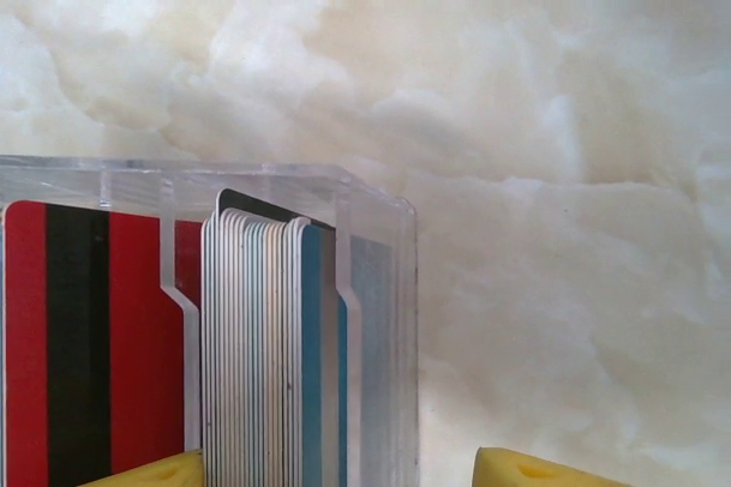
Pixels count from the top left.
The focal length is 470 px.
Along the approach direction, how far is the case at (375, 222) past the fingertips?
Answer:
About 2.0 inches
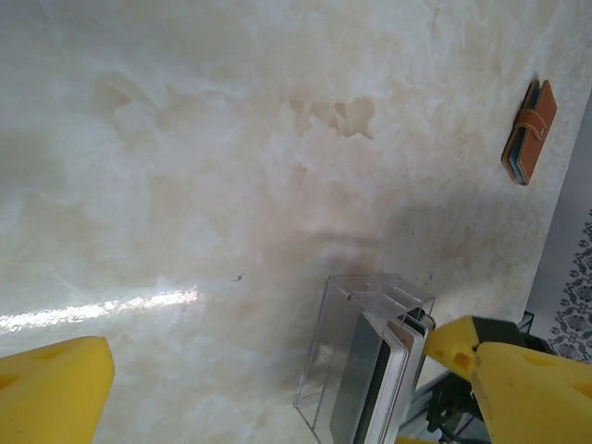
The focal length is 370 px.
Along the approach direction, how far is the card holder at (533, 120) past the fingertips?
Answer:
About 13.8 inches
